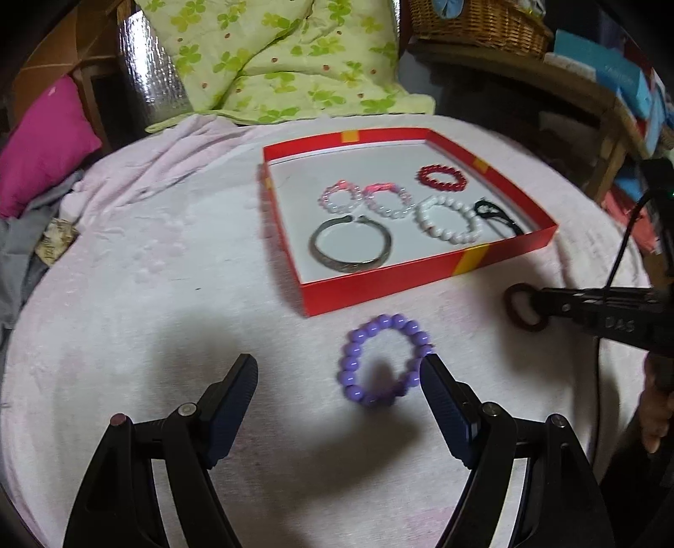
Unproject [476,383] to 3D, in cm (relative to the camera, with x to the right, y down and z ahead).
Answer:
(8.6, 5.8, 13.6)

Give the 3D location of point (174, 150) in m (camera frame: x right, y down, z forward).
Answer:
(-0.309, -0.265, 0.368)

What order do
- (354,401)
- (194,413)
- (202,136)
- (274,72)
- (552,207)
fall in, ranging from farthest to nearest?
(274,72) > (202,136) > (552,207) > (354,401) > (194,413)

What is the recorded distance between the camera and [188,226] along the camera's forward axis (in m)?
0.25

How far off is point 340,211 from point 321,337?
12.6cm

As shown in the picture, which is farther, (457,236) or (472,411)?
(457,236)

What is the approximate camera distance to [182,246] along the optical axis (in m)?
0.23

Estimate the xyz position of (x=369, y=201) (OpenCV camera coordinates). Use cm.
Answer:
(3.2, -8.6, 24.1)

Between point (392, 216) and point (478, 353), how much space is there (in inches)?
5.48

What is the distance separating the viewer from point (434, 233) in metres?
0.21

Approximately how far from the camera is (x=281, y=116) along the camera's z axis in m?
0.53

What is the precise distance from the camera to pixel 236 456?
117 mm

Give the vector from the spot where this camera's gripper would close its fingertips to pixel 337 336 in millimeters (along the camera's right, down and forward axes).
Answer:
(0, -5, 33)

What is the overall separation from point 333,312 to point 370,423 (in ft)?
0.25

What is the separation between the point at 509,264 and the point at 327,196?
0.19m

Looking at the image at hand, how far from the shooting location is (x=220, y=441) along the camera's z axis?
68 millimetres

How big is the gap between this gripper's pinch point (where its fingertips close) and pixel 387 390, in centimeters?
3.8

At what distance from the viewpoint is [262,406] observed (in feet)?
0.45

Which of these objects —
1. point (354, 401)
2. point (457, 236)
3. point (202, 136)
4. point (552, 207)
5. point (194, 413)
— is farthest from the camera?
point (202, 136)

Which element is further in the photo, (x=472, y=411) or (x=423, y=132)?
(x=423, y=132)

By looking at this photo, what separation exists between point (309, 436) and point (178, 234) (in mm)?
246

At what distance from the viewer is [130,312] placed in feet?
0.59

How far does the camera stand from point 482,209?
238 millimetres

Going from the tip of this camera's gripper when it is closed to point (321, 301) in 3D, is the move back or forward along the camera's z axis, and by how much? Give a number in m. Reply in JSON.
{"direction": "forward", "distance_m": 0.029}

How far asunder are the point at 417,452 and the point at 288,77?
873 millimetres

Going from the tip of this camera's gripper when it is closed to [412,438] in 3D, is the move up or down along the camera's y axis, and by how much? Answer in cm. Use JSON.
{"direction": "down", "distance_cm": 4.7}

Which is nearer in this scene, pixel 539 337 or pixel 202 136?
pixel 539 337
